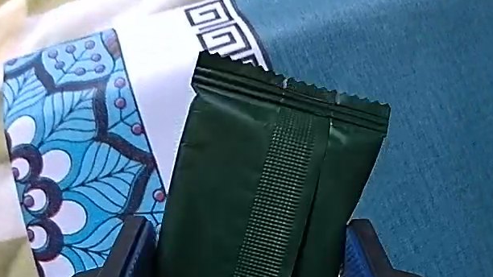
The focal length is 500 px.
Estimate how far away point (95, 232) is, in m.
0.20
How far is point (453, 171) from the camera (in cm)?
21.4
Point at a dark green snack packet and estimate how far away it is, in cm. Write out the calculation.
Location: (274, 163)
Edge pixels: (161, 227), (338, 271)
Apparent size = √((338 − 161)² + (271 − 227)²) = 182 px
Actual size ≈ 4.2 cm
Distance from the camera = focal length × actual size ÷ apparent size = 500 × 4.2 ÷ 182 = 11.5 cm
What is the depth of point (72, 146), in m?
0.21
